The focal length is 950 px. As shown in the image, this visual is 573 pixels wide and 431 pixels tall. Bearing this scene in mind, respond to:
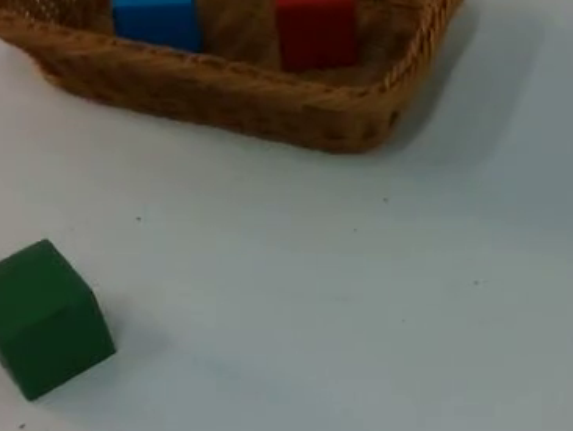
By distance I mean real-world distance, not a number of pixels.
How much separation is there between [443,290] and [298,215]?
0.102 meters

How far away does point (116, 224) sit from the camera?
56.8 cm

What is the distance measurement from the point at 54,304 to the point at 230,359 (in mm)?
90

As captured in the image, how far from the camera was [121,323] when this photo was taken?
0.513 metres

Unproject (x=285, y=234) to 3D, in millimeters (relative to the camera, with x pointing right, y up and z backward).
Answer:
(-1, -11, -550)

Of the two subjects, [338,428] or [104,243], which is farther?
[104,243]

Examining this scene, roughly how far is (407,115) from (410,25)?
0.267 ft

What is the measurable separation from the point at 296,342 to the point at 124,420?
94 millimetres

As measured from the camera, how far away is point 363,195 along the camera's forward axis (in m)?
0.567

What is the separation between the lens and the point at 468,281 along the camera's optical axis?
511 mm

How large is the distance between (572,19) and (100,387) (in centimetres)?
41.7

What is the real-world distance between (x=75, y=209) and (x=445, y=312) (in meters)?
0.230

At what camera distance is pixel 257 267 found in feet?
1.751

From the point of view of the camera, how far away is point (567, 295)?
49.6cm

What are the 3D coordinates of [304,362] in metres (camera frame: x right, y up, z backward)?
(0.009, -0.075, -0.482)

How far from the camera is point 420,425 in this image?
17.58 inches

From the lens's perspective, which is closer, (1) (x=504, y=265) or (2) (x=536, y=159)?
(1) (x=504, y=265)

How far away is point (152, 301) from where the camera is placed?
1.713 ft

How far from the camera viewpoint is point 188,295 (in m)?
0.523

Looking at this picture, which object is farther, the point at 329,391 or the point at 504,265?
the point at 504,265

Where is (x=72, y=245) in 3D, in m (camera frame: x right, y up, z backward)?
(-0.121, -0.018, -0.560)

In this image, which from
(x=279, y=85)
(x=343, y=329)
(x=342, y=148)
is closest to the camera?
(x=343, y=329)

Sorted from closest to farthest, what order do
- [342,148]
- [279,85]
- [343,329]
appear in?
[343,329] < [279,85] < [342,148]
